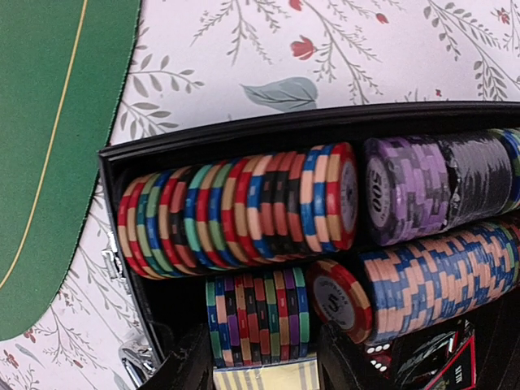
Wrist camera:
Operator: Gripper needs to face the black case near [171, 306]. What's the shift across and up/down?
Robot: 37 millimetres to the left, 4 millimetres up.
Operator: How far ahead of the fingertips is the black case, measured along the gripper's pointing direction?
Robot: 9 millimetres.
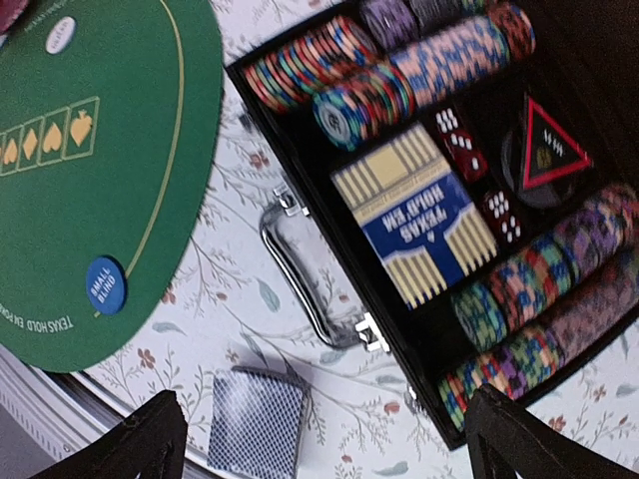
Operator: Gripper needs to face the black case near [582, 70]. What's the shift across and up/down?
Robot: 173 millimetres to the right, 119 millimetres up.
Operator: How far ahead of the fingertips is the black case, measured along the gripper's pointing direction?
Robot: 129 millimetres.
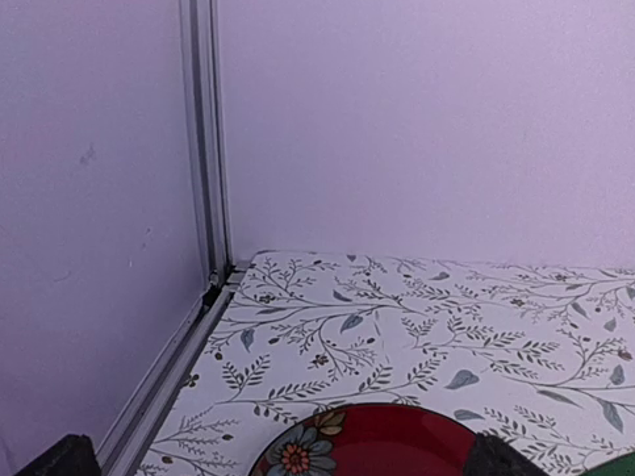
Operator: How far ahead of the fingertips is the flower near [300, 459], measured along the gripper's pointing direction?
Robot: 108 millimetres.
